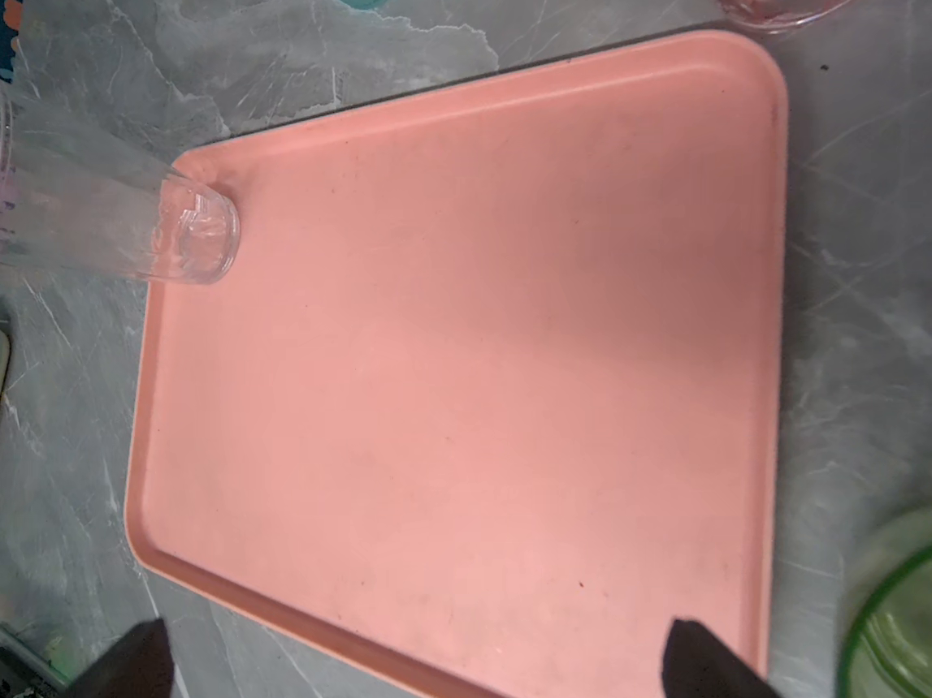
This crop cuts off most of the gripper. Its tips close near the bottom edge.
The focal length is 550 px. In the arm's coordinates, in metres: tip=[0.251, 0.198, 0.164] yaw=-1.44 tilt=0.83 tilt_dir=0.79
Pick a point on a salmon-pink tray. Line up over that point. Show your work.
Salmon-pink tray: pixel (455, 429)
Where the gripper would land: (617, 531)
Gap right in the picture ≈ -0.072 m
Gap up in the picture ≈ 0.038 m
Picture right, in the arm's axes = (cos(yaw), sin(yaw)) = (cos(-1.44), sin(-1.44)) = (0.130, -0.991)
Picture up, in the arm's axes = (-sin(yaw), cos(yaw)) = (0.991, 0.130)
Move = gap right × picture right + gap up × picture up = -0.072 × (0.130, -0.991) + 0.038 × (0.991, 0.130) = (0.028, 0.076) m
Goal = tip + move = (0.251, 0.198) + (0.028, 0.076) = (0.279, 0.274) m
Length of the move = √(0.028² + 0.076²) = 0.081 m
Lined up before moving (within 0.02 m)? 0.081 ≥ 0.02, so no
